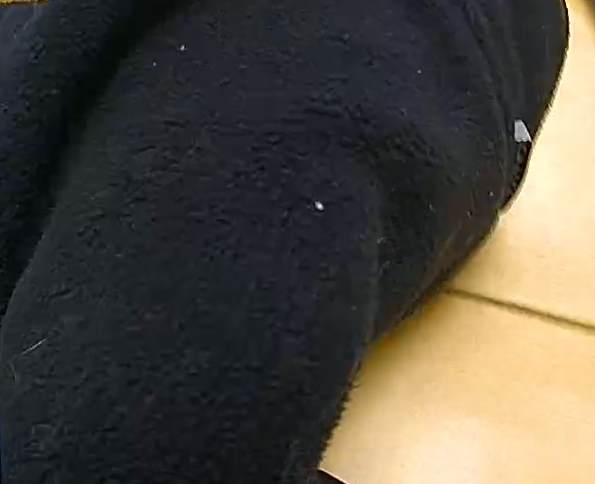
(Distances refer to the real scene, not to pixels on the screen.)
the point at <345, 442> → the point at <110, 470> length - 5.5 inches.
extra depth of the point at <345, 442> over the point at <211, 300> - 4.6 inches.
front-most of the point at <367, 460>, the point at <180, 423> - The point at <180, 423>.
